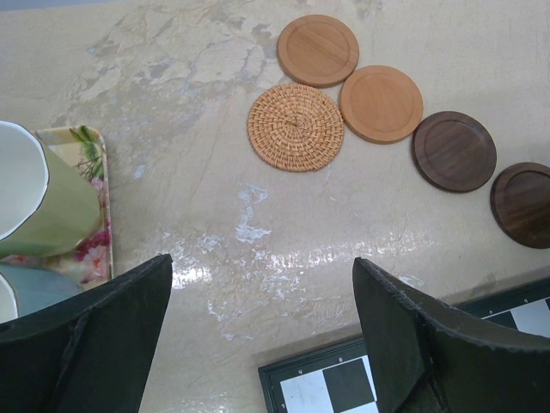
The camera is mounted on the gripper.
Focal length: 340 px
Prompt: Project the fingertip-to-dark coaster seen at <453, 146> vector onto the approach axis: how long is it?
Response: about 20 centimeters

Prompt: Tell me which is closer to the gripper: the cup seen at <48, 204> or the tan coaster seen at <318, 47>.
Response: the cup

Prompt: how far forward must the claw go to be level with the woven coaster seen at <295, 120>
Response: about 22 centimeters

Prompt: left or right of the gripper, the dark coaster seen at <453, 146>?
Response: right

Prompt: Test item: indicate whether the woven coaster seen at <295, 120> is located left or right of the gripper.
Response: right

